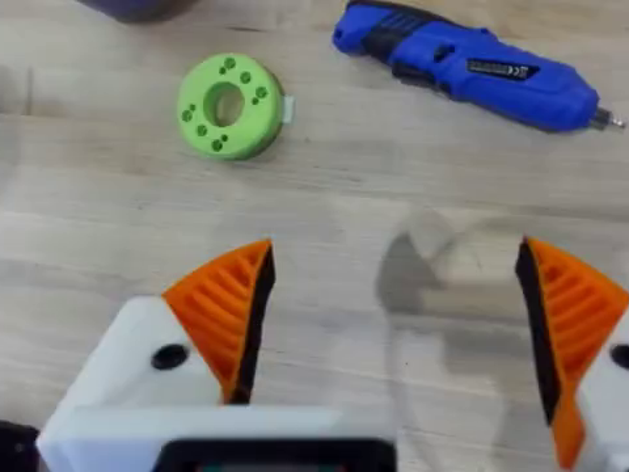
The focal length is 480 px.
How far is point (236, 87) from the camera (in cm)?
40.6
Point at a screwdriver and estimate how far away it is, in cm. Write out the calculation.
Location: (473, 68)
Endpoints: (471, 101), (495, 34)
Apparent span = sqrt((495 - 471)**2 + (101 - 34)**2) = 71 px
Real span ~ 5.1 cm
Depth = focal length * real span / apparent span = 480 * 5.1 / 71 = 34.5 cm
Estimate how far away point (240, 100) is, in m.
0.414
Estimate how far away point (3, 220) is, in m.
0.457
